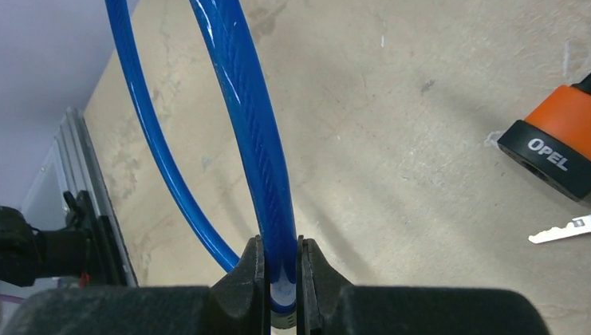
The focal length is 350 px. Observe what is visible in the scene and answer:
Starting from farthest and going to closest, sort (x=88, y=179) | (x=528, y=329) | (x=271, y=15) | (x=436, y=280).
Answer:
(x=88, y=179) > (x=271, y=15) > (x=436, y=280) > (x=528, y=329)

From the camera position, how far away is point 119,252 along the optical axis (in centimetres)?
45.6

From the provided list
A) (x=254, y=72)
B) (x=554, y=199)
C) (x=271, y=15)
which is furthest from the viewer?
(x=271, y=15)

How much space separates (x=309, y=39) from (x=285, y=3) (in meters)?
0.056

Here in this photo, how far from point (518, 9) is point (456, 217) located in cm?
13.1

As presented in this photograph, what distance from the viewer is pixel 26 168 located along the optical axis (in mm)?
667

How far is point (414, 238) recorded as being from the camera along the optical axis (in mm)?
226

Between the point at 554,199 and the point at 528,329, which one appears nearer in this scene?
the point at 528,329

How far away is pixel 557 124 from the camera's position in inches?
6.69

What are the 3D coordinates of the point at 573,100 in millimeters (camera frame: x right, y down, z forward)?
(135, -32, 169)

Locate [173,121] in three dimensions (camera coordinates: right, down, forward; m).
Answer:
(-0.150, -0.056, 0.423)

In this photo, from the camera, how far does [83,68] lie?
23.44 inches

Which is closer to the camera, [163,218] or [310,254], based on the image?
[310,254]

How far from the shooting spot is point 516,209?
0.194 meters

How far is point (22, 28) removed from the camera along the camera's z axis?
511mm

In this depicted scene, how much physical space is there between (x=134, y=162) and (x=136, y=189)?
0.133 feet

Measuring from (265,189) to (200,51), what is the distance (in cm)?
35.6

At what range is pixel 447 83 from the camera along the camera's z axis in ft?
0.748

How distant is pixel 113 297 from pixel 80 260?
20.68 inches

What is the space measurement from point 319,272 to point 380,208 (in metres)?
0.157

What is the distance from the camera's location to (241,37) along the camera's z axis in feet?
0.288

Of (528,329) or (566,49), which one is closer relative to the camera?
(528,329)

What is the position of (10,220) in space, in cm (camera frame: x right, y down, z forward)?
(-34.6, 6.4, 41.0)
